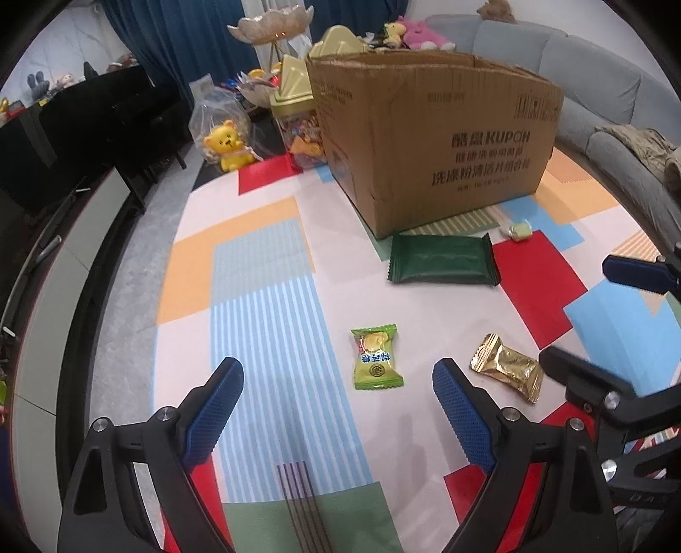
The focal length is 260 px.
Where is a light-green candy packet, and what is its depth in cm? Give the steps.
Position in the image: (375, 357)
Edges: (371, 328), (379, 389)
Size in the image = sqrt((379 - 371)**2 + (389 - 328)**2) = 62 px
True size ~ 4.1 cm
Distance = focal length * true size / size in the image = 260 * 4.1 / 62 = 17.2 cm
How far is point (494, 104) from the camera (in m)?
0.138
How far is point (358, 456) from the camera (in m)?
0.138
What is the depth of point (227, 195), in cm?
33.8
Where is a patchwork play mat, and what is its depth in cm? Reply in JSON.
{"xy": [264, 298], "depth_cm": 21.9}
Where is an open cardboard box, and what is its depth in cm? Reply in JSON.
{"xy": [438, 136], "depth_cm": 15.7}
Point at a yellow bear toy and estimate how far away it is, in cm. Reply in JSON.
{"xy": [227, 146], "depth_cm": 34.1}
